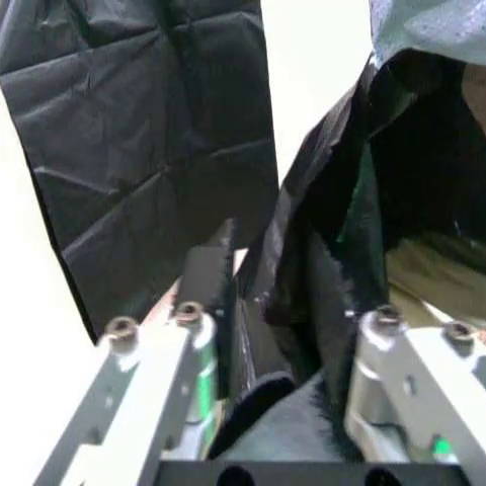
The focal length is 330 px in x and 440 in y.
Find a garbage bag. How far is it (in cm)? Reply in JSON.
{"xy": [139, 103], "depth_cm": 36.9}
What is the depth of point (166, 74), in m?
0.384
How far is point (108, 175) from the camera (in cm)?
35.1
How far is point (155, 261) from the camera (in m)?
0.415
